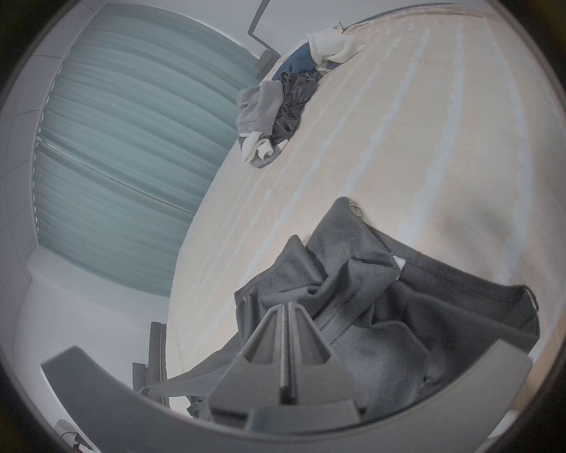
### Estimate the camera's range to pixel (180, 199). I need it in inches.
It's 55.8in away.

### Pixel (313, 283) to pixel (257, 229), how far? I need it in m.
About 0.172m, straight-line.

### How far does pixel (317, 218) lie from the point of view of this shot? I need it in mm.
Roughly 177mm.

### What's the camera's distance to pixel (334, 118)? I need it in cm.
I'd estimate 22.2cm.

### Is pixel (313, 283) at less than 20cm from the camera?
yes

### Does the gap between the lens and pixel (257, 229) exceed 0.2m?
yes

